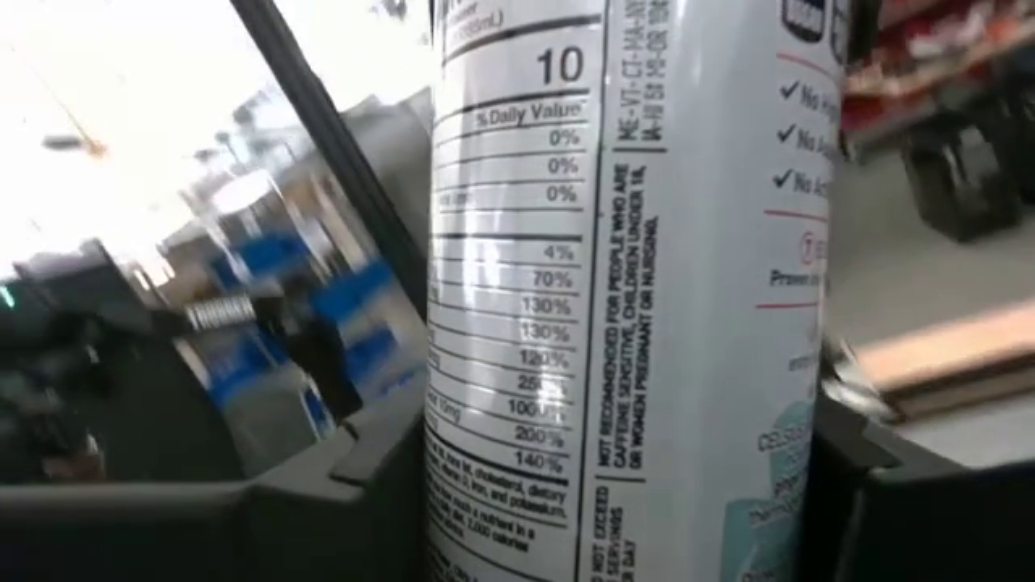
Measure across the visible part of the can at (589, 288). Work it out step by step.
Physical size ≈ 5.2 cm
Endpoints: (428, 285), (823, 294)
Apparent size = sqrt((823 - 428)^2 + (294 - 285)^2) = 395 px
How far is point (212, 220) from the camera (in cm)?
334.4
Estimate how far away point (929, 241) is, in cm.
252.9
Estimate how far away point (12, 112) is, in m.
2.54
